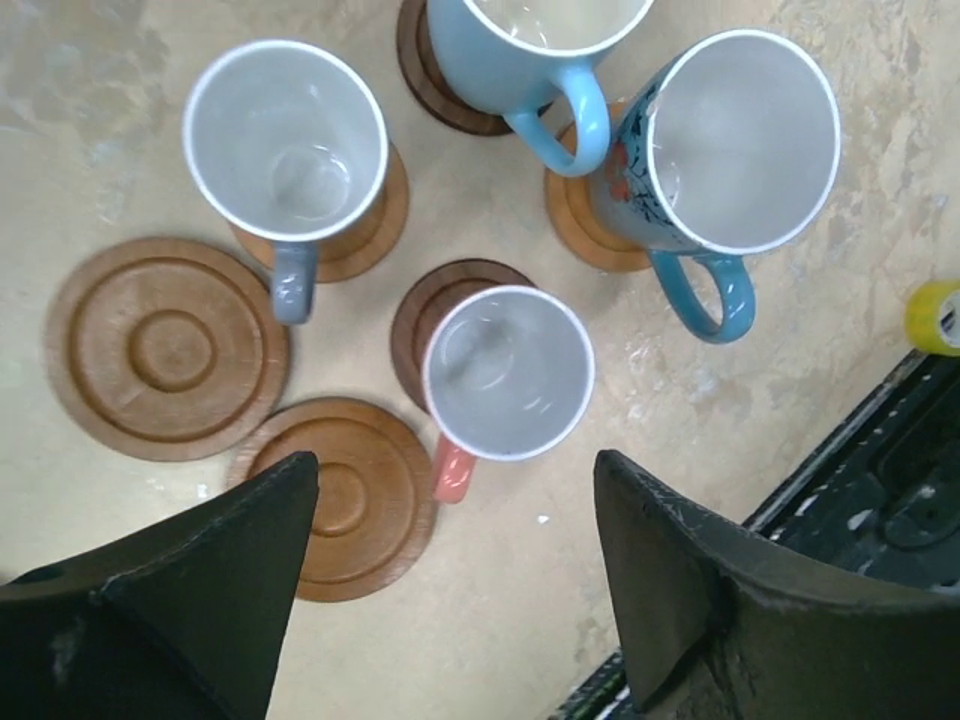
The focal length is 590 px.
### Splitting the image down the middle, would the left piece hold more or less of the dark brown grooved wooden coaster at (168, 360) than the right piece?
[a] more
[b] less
a

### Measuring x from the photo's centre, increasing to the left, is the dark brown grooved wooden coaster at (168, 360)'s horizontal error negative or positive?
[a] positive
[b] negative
a

